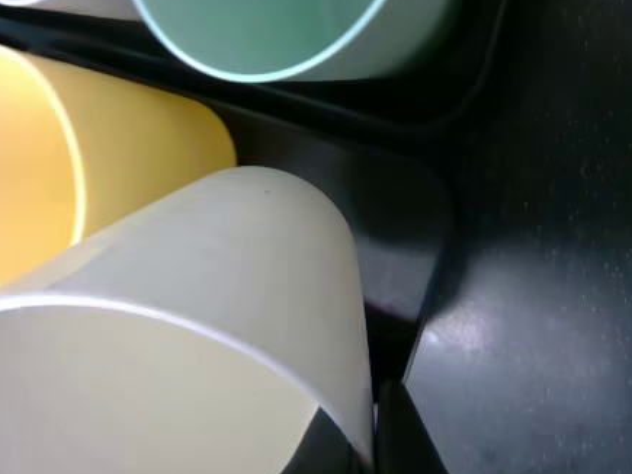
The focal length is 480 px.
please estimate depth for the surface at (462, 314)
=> 182 mm.
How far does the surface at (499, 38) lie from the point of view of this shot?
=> 155 mm.
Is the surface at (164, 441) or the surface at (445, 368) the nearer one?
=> The surface at (164, 441).
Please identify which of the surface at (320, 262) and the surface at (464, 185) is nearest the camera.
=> The surface at (320, 262).
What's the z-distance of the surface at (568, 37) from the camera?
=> 145 mm.
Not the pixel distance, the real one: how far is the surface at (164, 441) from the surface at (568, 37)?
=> 163 mm.
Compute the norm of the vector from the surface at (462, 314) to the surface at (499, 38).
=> 101 mm.
